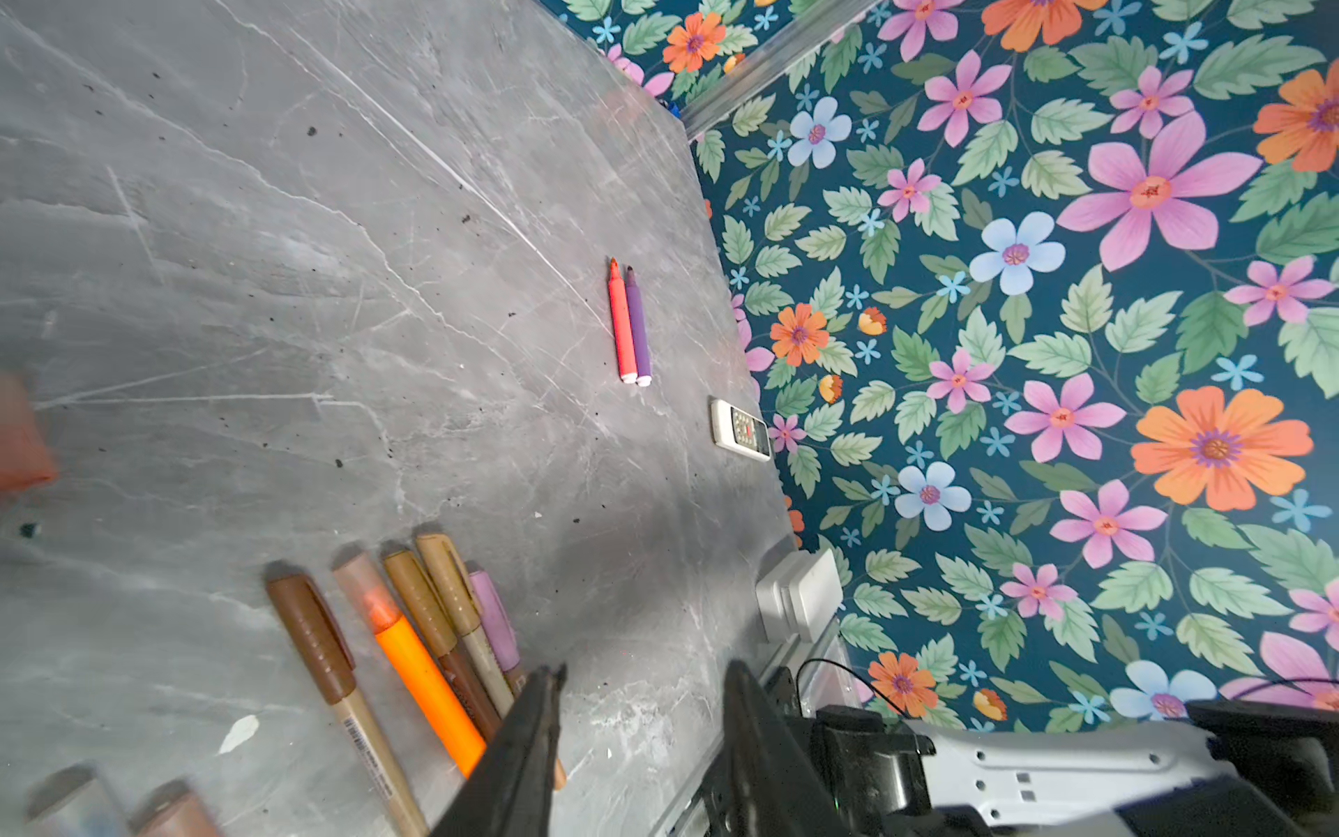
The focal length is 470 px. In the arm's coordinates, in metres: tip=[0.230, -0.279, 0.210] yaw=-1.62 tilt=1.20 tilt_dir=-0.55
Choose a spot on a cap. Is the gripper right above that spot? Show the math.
Cap: at (304, 614)
Spot straight below the gripper: (296, 687)
Gap right in the picture ≈ -0.009 m
Gap up in the picture ≈ 0.028 m
Picture right, in the arm's axes = (cos(yaw), sin(yaw)) = (cos(-1.62), sin(-1.62)) = (-0.049, -0.999)
Picture up, in the arm's axes = (-sin(yaw), cos(yaw)) = (0.999, -0.049)
Move = gap right · picture right + gap up · picture up = -0.009 · (-0.049, -0.999) + 0.028 · (0.999, -0.049) = (0.028, 0.008) m
New position = tip + move = (0.230, -0.279) + (0.028, 0.008) = (0.258, -0.271) m
Distance to move = √(0.028² + 0.008²) = 0.029 m
Lined up (within 0.02 m)? 0.029 ≥ 0.02, so no
